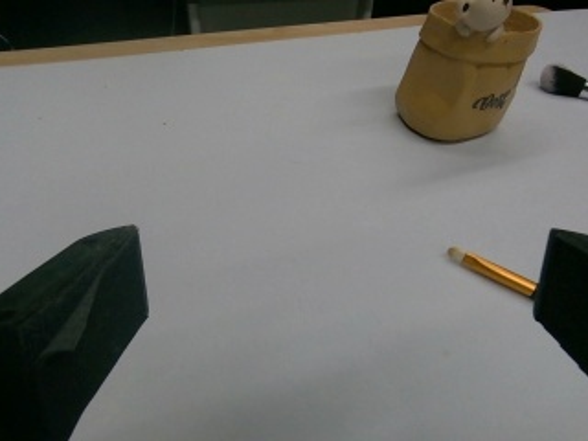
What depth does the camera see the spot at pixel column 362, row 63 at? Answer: ~391 mm.
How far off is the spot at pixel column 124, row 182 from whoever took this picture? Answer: ~242 mm.
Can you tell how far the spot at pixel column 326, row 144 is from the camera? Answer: ~284 mm.
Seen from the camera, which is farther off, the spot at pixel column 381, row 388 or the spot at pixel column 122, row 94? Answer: The spot at pixel column 122, row 94.
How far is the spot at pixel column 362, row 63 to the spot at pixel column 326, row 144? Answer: ~154 mm.
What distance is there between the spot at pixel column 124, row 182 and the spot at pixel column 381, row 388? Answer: ~185 mm.
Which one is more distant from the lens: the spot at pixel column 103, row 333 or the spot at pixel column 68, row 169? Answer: The spot at pixel column 68, row 169.
